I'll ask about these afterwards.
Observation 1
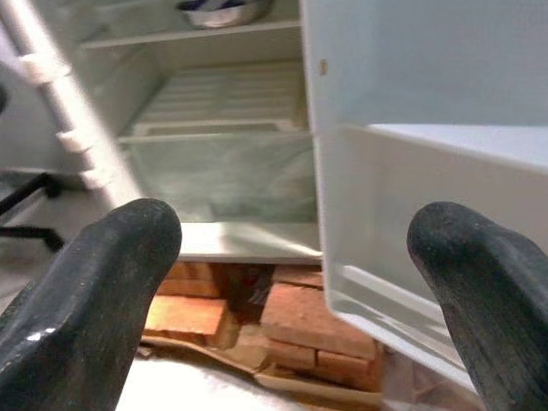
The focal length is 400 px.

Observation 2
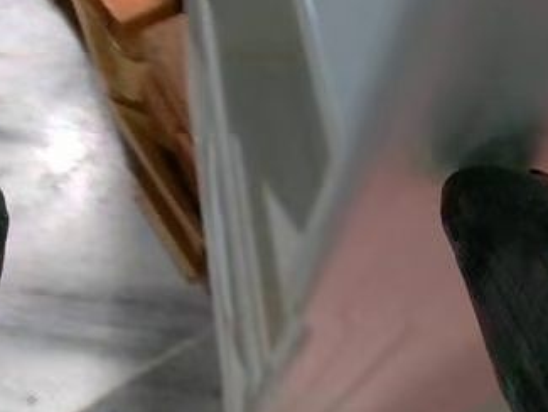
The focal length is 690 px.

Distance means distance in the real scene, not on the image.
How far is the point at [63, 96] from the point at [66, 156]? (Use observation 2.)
9.3 centimeters
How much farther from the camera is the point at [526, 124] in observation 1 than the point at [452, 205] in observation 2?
23.4 centimeters
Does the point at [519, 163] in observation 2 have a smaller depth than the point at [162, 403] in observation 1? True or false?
true
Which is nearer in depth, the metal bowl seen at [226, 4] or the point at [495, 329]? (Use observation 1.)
the point at [495, 329]
